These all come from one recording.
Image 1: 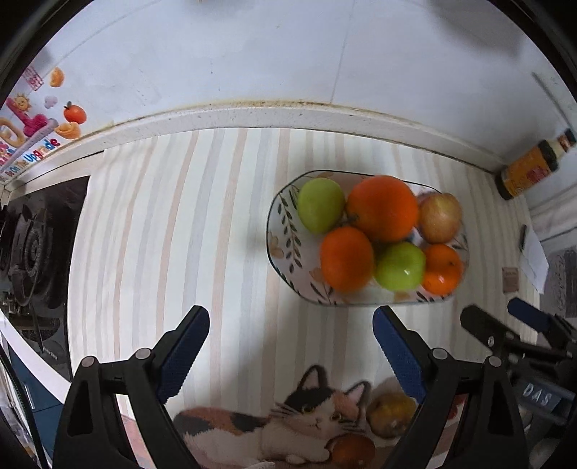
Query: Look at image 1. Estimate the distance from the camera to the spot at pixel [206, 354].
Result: Its depth is about 0.222m.
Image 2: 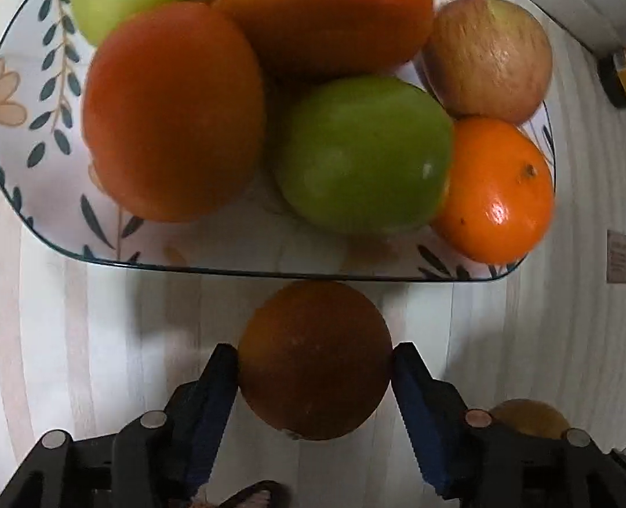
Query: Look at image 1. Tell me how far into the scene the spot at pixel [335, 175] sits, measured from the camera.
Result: Roughly 0.248m from the viewpoint.
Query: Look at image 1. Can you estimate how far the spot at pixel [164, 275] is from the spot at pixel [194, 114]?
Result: Somewhere around 0.227m.
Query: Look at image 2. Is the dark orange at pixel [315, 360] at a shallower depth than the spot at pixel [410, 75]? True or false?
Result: true
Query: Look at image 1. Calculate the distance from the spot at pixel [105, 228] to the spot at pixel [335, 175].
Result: Roughly 0.343m in a straight line.
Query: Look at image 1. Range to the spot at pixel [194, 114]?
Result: Looks like 0.256m.
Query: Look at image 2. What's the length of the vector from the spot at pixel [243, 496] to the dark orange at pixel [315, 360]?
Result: About 0.093m.
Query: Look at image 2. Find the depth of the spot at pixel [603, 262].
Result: The depth is 0.226m.
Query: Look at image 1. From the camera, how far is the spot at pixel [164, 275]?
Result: It's about 0.241m away.
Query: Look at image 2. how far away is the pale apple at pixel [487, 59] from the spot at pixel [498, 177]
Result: It's about 0.050m.
